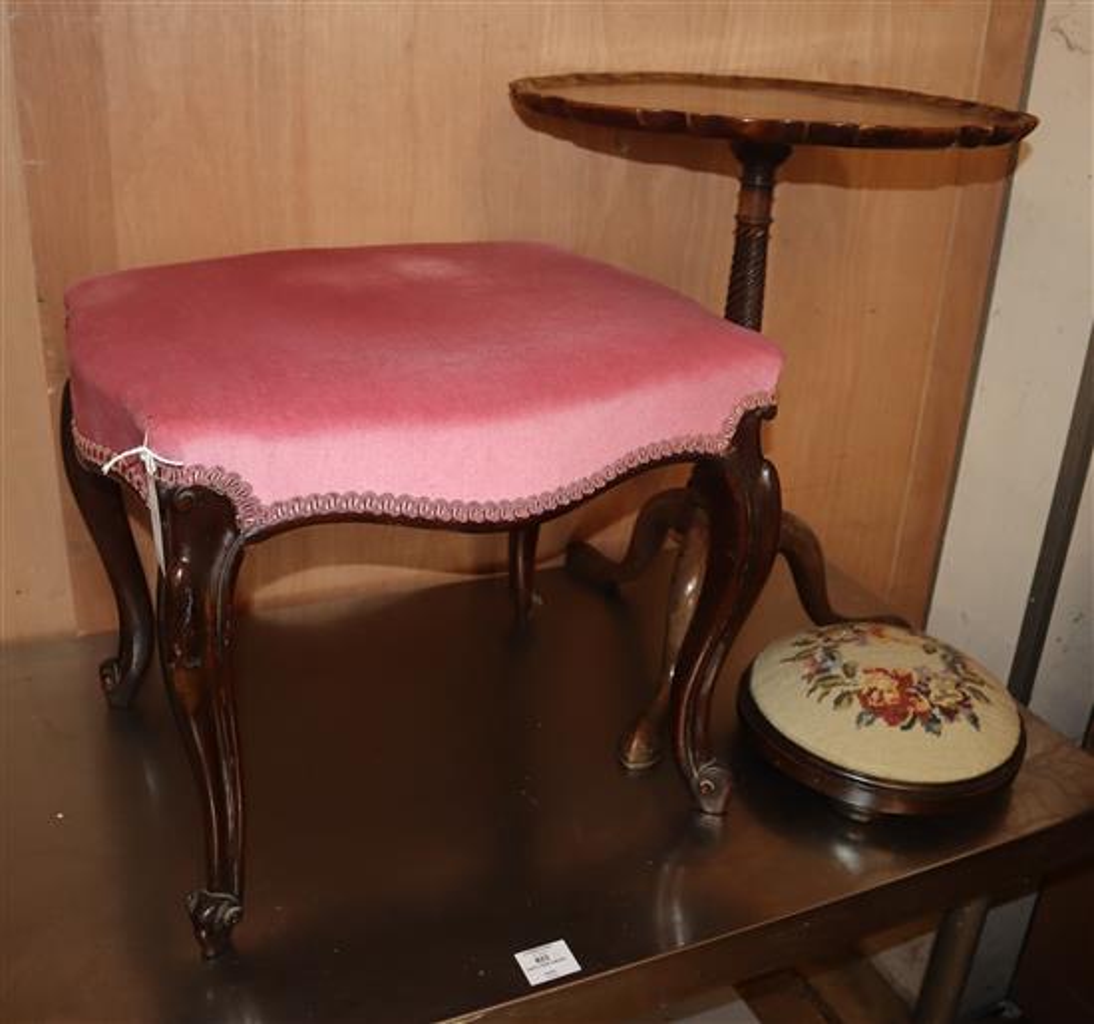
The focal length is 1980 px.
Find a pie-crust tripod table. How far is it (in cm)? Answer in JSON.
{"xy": [760, 156], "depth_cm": 161.3}
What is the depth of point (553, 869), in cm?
156.7
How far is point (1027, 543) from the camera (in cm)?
207.9
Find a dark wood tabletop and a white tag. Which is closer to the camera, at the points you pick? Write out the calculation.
Dark wood tabletop: pixel (772, 112), depth ≈ 155.3 cm
White tag: pixel (156, 519), depth ≈ 129.8 cm
Depths: 129.8 < 155.3
Closer to the camera: white tag
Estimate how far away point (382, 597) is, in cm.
193.3
